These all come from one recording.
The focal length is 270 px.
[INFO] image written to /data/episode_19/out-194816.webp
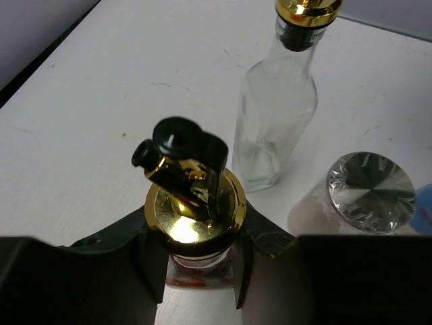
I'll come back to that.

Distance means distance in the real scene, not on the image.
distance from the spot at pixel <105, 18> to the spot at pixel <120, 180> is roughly 34.3 cm
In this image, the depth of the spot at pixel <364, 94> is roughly 42.9 cm.
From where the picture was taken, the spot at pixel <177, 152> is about 7.3 cm away.
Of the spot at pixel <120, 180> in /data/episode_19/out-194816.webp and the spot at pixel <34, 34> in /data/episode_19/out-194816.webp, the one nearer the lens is the spot at pixel <120, 180> in /data/episode_19/out-194816.webp.
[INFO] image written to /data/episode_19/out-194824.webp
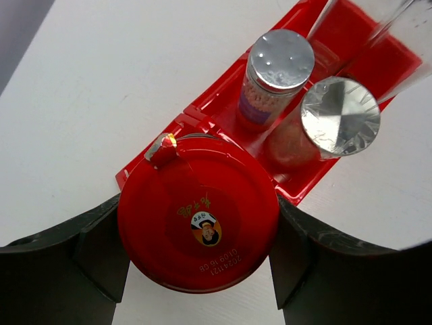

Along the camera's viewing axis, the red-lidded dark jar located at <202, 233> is 10.6 cm out.
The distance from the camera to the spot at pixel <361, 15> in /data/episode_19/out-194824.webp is 23.5 cm.
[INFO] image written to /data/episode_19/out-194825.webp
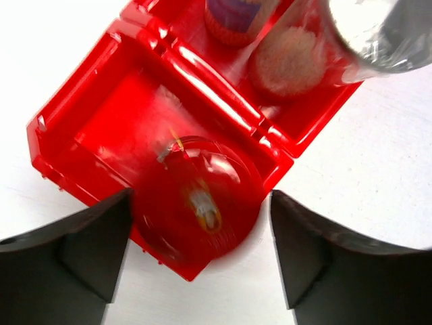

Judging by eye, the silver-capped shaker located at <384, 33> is 11.1 cm from the camera.
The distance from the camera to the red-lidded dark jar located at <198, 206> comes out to 13.6 cm.
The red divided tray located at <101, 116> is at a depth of 24.8 cm.
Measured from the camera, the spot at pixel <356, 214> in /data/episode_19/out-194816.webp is 20.3 cm away.
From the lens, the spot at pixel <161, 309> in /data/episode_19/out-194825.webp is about 27.2 cm away.
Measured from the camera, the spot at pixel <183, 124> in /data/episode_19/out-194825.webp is 25.4 cm away.
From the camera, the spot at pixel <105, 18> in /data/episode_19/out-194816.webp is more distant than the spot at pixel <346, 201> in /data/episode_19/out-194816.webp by 30.6 cm.
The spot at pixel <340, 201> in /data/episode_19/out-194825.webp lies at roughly 28.0 cm from the camera.
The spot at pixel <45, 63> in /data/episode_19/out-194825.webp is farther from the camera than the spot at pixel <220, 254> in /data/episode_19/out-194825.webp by 9.7 cm.
